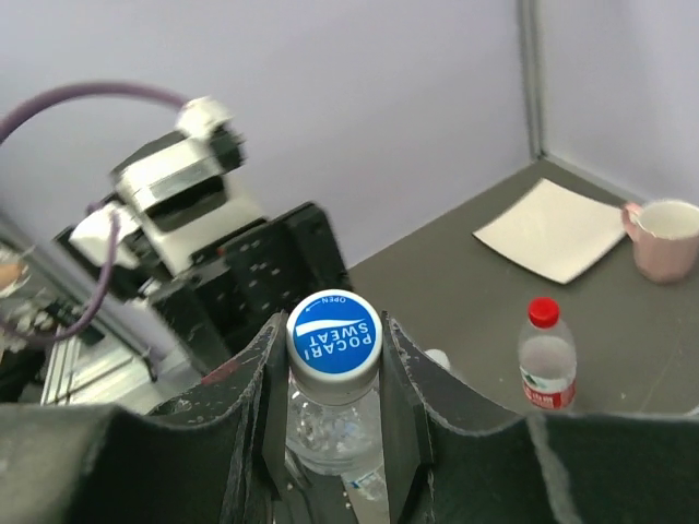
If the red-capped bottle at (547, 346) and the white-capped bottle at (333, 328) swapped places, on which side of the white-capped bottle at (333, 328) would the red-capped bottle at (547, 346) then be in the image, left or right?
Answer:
left
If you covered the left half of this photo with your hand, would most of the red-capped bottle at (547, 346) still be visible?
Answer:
yes
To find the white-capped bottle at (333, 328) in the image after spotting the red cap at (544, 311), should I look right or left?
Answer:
left
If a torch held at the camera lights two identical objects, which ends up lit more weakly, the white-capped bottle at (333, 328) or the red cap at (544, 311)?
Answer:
the red cap
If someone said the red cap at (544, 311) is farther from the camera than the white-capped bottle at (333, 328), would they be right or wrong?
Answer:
right
